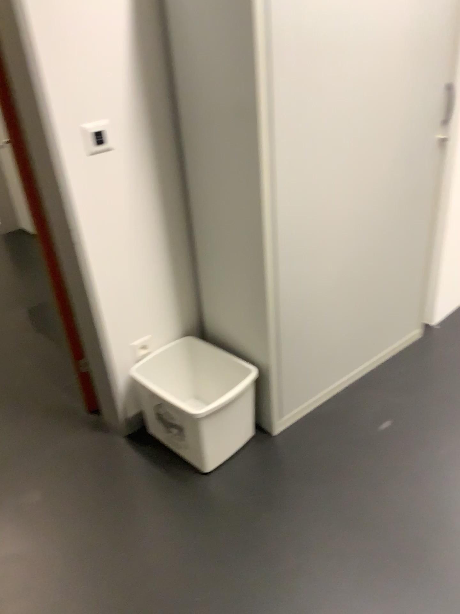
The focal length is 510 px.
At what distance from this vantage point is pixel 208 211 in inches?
67.2

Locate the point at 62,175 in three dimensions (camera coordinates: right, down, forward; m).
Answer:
(-0.51, -0.38, 1.55)

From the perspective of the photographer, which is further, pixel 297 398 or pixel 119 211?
pixel 297 398

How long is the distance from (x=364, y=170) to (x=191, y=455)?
120cm

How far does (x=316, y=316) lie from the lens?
77.3 inches

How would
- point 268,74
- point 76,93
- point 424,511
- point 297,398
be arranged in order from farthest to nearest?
point 297,398
point 424,511
point 76,93
point 268,74

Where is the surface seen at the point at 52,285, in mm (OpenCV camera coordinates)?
(-637, -54, 1827)

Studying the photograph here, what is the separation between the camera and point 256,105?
141 cm

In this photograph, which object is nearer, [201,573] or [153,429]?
[201,573]

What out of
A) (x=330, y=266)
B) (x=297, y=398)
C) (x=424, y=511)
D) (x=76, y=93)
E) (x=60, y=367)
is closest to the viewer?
(x=76, y=93)

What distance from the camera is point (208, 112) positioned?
1519 mm

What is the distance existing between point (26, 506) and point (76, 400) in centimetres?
55

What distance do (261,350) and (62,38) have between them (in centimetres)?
115

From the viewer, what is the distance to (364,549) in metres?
1.54

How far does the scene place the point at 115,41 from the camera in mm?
1546

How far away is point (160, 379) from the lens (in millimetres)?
2104

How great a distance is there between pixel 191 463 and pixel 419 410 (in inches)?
37.3

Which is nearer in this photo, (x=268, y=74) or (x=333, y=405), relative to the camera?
(x=268, y=74)

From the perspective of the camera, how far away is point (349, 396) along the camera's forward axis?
2.16 meters

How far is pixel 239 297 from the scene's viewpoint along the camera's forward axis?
1759 mm

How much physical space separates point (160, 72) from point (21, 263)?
2589mm

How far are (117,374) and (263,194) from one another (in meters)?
0.92

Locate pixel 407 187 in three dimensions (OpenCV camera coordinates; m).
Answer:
(0.73, -0.47, 2.08)
